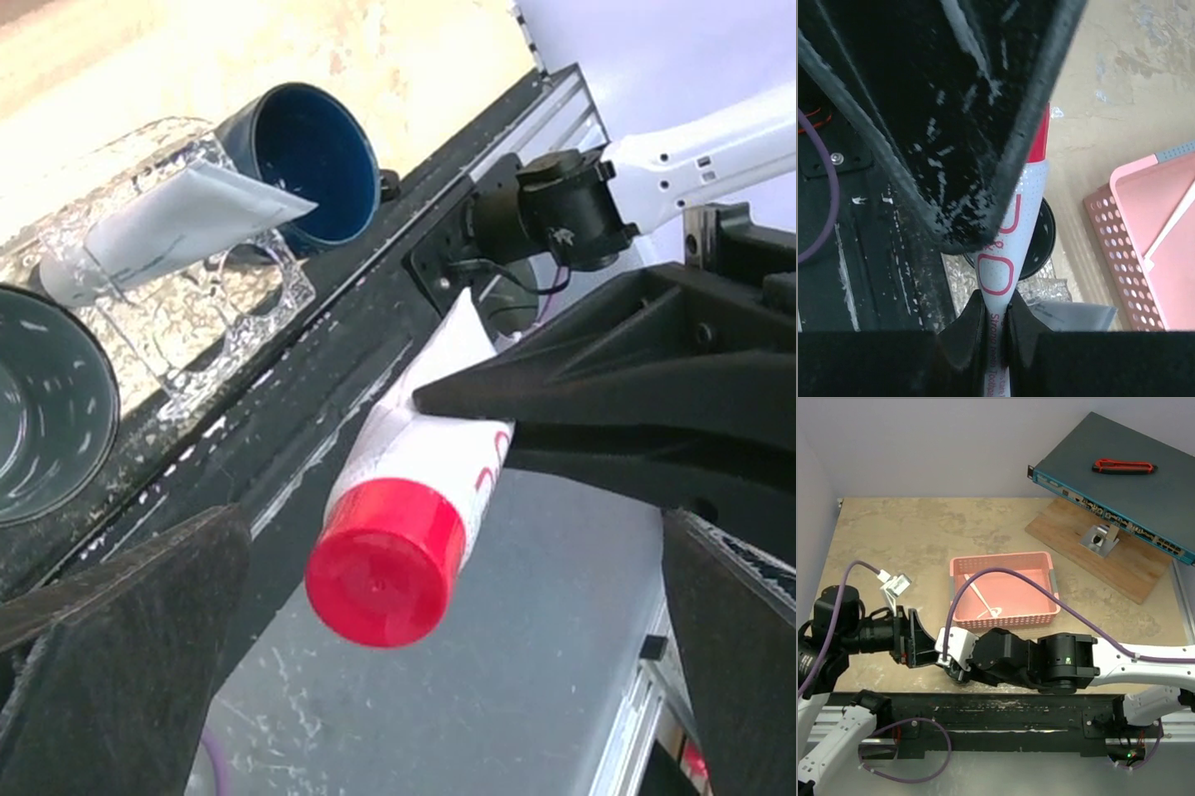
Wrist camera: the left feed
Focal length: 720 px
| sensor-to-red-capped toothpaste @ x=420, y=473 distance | 141 millimetres |
